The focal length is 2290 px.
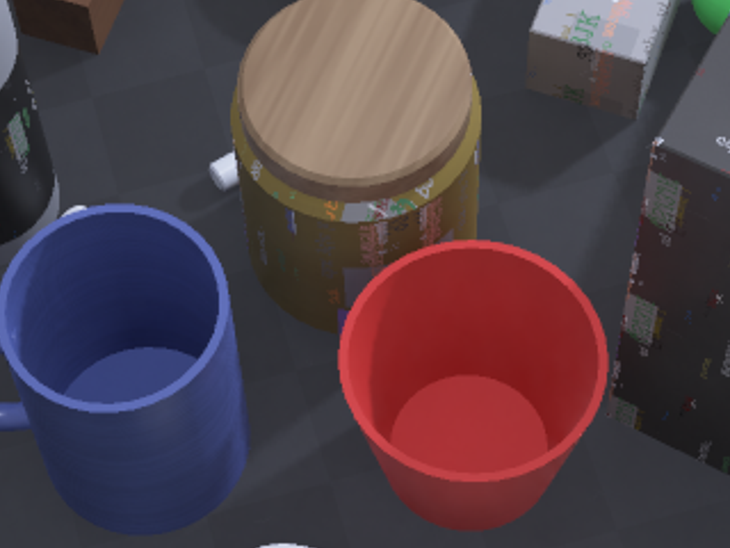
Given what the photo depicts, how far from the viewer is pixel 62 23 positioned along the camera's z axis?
900mm

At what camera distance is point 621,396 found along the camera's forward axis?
81.3 centimetres

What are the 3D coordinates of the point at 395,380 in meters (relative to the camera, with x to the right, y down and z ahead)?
(0.011, 0.038, 0.817)

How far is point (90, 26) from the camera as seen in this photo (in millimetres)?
894

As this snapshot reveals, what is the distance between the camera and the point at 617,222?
2.857 feet

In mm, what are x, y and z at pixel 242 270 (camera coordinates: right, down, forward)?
(-46, -1, 865)

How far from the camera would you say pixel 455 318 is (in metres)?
0.810

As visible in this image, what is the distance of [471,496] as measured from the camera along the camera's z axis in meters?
0.760

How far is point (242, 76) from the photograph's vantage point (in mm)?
772

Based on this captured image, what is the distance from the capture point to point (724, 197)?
67.0 centimetres

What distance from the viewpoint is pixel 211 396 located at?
29.48 inches
